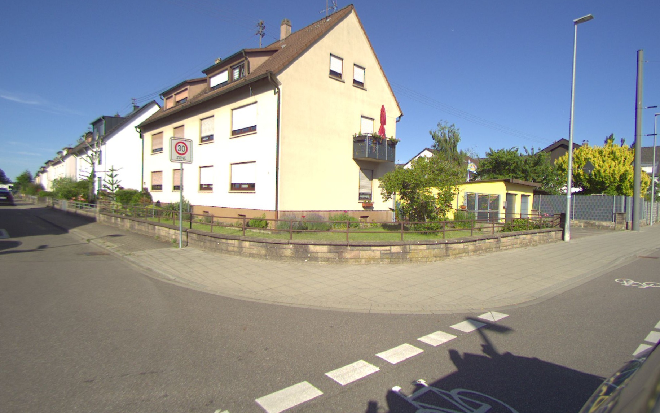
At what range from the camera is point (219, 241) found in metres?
9.34

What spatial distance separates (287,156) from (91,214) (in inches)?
480

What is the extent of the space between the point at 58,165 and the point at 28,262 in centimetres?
7106

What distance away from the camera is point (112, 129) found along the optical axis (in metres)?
36.8

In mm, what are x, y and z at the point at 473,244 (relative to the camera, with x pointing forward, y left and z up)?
(9887, -3952, -1005)

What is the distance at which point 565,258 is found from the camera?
10029mm

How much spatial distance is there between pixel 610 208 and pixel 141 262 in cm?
2710

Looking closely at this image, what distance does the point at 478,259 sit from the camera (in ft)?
29.8

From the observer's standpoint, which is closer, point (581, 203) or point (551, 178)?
point (581, 203)

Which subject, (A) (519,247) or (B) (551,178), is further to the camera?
(B) (551,178)

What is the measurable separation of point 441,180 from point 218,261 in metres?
11.5

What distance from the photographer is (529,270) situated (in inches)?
320

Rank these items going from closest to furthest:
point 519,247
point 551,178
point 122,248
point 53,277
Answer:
1. point 53,277
2. point 122,248
3. point 519,247
4. point 551,178

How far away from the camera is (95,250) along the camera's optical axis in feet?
33.7

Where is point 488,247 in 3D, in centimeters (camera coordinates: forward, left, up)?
(1050, -464, -115)

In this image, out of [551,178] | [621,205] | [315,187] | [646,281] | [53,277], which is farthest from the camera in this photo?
[551,178]

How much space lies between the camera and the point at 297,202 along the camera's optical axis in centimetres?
1628

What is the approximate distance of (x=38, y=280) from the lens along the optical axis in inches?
257

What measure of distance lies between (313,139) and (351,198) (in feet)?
12.6

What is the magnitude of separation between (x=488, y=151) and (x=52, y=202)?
4020cm

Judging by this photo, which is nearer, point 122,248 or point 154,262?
point 154,262

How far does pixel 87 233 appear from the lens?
13.4 m

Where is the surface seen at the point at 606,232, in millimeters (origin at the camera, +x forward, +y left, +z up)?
(18460, -14184, -1284)
